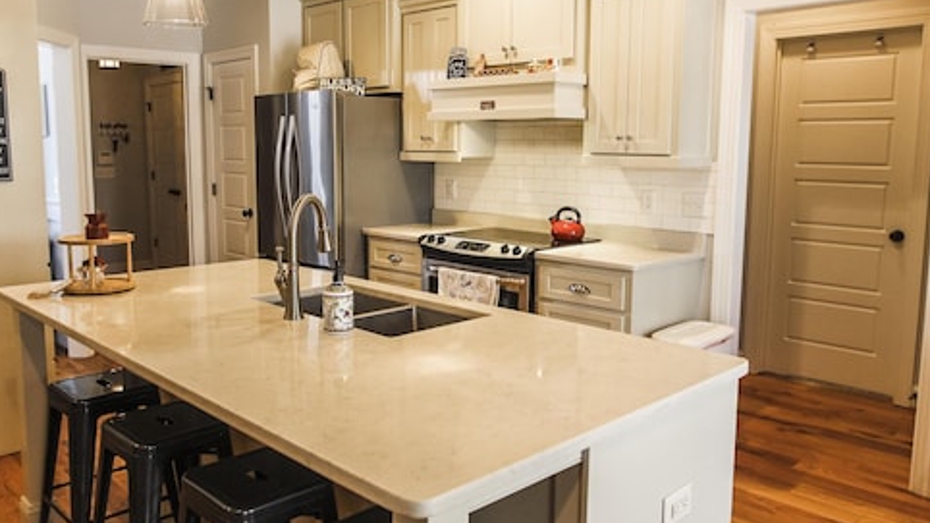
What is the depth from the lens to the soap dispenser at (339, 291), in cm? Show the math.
Edges: (338, 260), (338, 332)
True size across the line of sight ≈ 19.5 cm
Size in pixels = 332 - 260 = 72 px
Focal length ≈ 770 px
Depth = focal length * true size / size in pixels = 770 * 19.5 / 72 = 208.5 cm
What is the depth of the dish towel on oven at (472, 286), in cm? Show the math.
Edges: (437, 280), (500, 292)
True size across the line of sight ≈ 32.6 cm
Size in pixels = sqrt((500 - 437)^2 + (292 - 280)^2) = 64 px
Depth = focal length * true size / size in pixels = 770 * 32.6 / 64 = 392.2 cm
